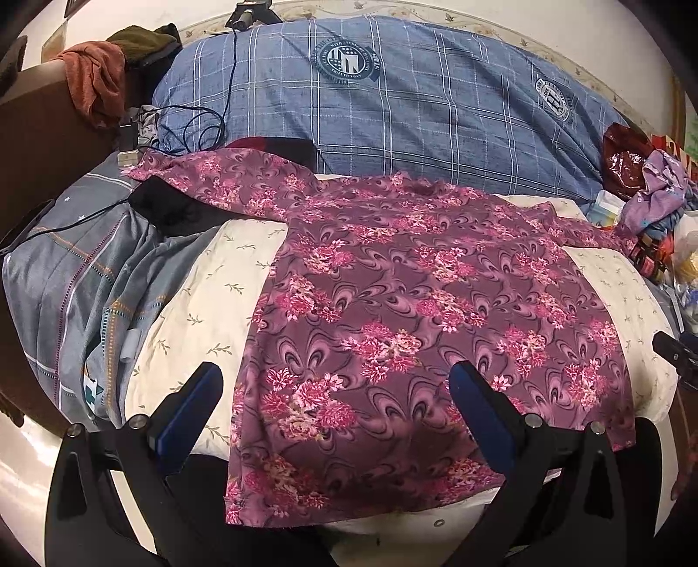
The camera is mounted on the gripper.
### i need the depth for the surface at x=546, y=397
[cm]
13.8

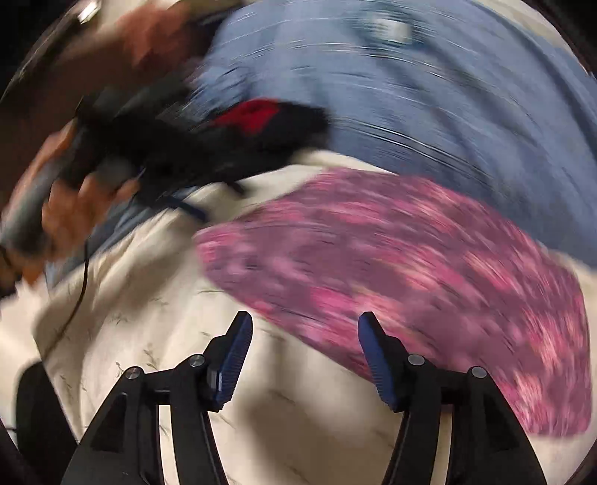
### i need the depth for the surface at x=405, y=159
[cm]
31.8

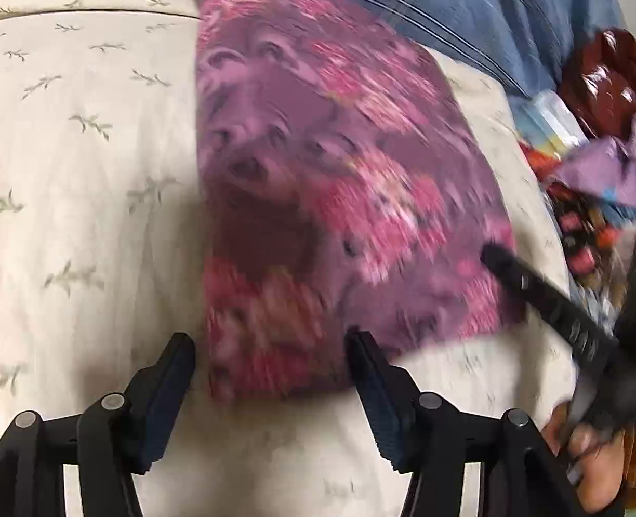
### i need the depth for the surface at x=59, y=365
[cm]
9.1

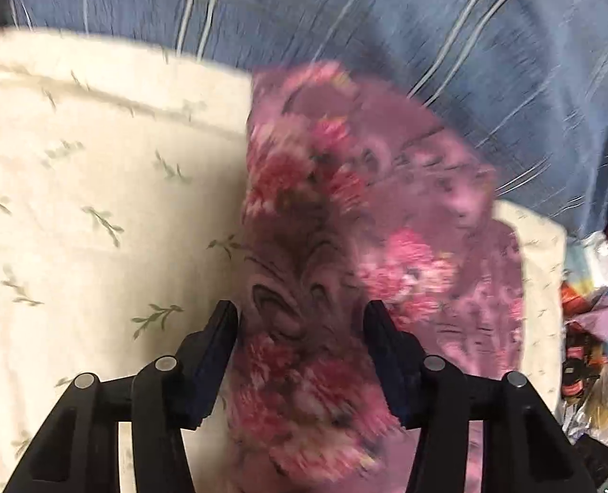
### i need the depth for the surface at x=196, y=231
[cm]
14.8

